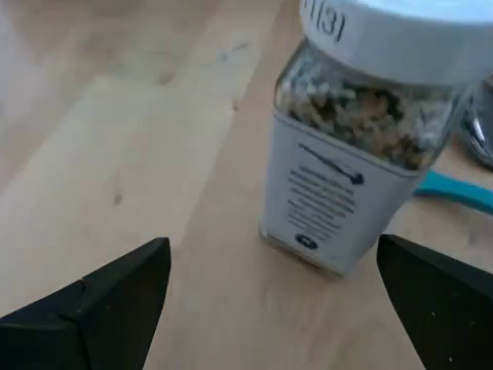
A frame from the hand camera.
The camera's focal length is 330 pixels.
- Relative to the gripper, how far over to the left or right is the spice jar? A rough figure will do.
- For the spice jar: 18 mm right.
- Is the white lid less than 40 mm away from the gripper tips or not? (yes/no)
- no
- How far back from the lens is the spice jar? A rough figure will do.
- 63 mm.
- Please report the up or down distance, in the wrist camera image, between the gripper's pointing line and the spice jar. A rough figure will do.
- A correction of 57 mm up.
